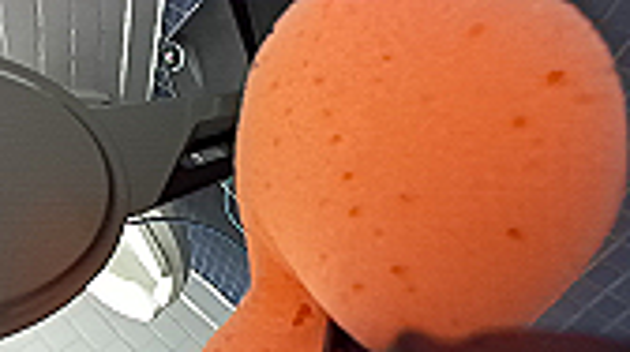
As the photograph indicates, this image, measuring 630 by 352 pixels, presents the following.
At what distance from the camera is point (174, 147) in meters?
0.26

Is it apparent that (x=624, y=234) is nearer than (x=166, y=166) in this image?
No

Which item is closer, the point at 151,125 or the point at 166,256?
the point at 151,125

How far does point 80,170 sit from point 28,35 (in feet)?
3.58

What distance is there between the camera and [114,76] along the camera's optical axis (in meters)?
1.11

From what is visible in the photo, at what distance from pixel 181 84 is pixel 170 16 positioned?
0.47 meters

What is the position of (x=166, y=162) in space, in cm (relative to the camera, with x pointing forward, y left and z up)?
(24.7, 10.5, 1.2)

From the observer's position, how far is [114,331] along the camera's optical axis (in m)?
1.08

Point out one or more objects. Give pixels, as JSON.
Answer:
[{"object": "orange-red sponge", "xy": [433, 170]}]

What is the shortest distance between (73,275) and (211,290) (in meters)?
1.16

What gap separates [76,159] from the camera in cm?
17.1

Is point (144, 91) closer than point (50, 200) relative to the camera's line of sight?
No

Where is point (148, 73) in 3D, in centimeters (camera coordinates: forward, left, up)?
(114.5, 55.4, 37.3)

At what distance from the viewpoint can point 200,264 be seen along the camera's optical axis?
1216 mm

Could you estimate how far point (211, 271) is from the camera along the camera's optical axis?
3.922 feet

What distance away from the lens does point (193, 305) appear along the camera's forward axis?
1.18 metres

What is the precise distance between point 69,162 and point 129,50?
115.7cm

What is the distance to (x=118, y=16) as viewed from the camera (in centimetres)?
108.3
